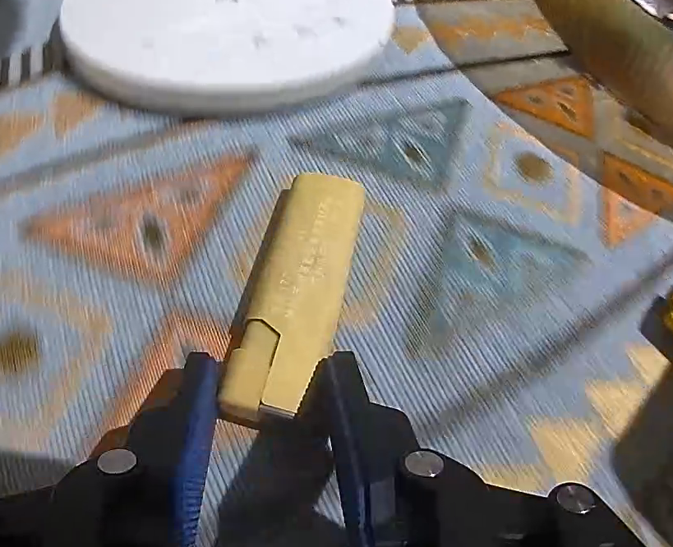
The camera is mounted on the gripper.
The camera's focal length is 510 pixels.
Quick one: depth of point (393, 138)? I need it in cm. About 19.1 centimetres
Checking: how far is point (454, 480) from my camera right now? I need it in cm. About 7.8 centimetres
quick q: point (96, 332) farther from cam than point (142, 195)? No
